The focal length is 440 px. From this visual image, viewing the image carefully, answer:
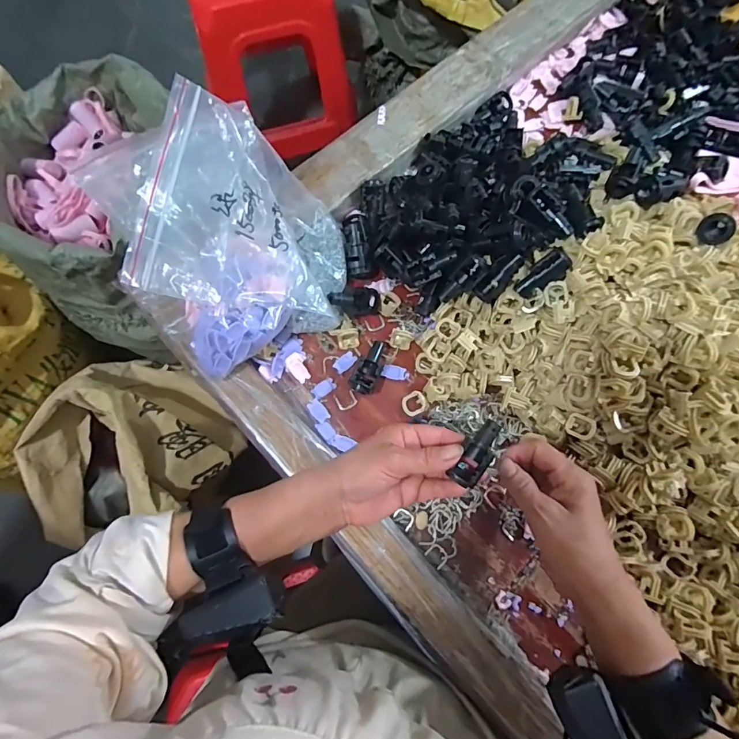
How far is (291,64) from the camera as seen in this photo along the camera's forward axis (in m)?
1.421

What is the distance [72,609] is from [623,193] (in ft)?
1.883

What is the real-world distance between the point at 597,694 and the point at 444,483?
0.537 feet

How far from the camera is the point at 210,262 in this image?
1.232 feet

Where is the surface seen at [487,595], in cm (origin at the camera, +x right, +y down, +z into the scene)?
(10.6, 20.3, 39.3)

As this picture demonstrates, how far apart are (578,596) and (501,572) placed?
105mm

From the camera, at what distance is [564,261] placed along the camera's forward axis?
405 mm

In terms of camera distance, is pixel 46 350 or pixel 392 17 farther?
pixel 392 17

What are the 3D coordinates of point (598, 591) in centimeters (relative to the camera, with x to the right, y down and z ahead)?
(15.2, 14.8, 29.2)

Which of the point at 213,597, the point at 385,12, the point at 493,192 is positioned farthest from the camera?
the point at 385,12

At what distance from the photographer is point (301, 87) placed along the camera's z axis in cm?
145.3

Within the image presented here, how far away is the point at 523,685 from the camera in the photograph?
363 millimetres

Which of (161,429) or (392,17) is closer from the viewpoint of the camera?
(161,429)

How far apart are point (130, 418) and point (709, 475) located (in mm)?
735

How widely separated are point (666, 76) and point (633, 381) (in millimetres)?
412

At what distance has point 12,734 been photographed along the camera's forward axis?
0.208 metres

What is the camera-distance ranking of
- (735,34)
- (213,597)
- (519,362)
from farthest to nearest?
(735,34) > (519,362) > (213,597)

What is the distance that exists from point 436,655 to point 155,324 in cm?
40.8

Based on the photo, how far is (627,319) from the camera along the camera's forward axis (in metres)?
0.375

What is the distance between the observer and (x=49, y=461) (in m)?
0.723

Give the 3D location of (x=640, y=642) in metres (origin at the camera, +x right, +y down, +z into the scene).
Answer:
(0.172, 0.173, 0.279)

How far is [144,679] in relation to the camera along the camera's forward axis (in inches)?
11.56

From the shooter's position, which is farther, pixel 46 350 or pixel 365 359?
pixel 46 350
